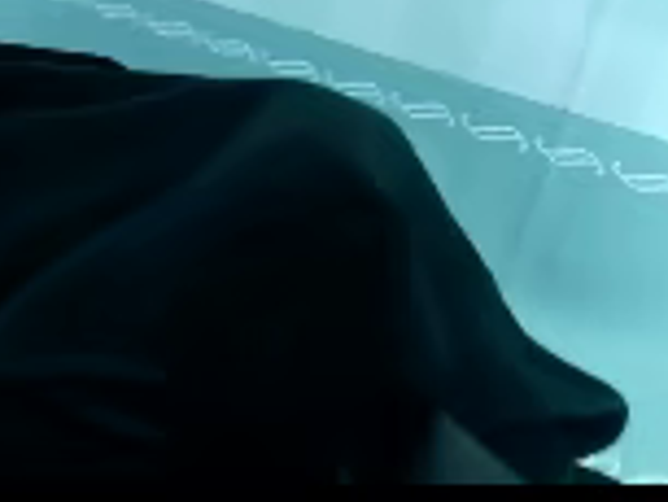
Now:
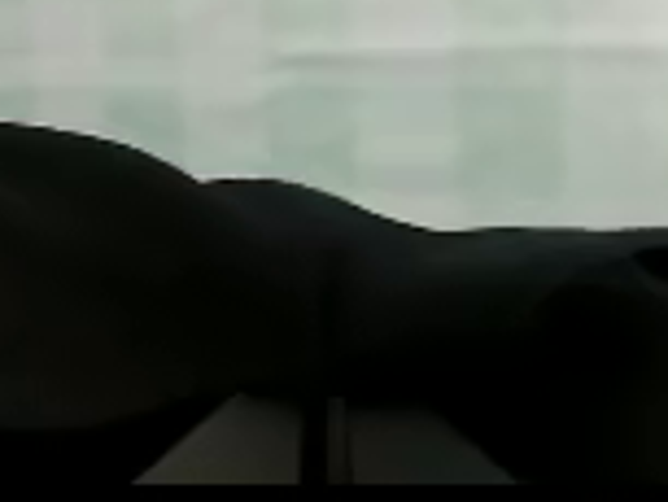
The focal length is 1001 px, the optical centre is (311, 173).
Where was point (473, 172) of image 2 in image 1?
out of view
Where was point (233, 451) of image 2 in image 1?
on the gripper
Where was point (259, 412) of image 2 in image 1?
on the gripper
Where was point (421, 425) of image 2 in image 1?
on the gripper
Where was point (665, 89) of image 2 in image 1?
out of view
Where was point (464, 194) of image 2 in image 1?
out of view
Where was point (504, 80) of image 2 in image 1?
out of view
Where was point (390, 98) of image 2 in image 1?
out of view
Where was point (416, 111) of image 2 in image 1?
out of view
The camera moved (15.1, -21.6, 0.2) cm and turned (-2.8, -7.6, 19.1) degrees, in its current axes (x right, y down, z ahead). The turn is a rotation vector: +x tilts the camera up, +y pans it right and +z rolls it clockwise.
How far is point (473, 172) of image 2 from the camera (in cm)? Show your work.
Match in image 1: out of view, so can't triangulate
Estimated depth ≈ 36.0 cm
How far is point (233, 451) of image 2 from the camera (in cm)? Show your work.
Match in image 1: it moves with the camera, so can't triangulate
Estimated depth ≈ 13.9 cm
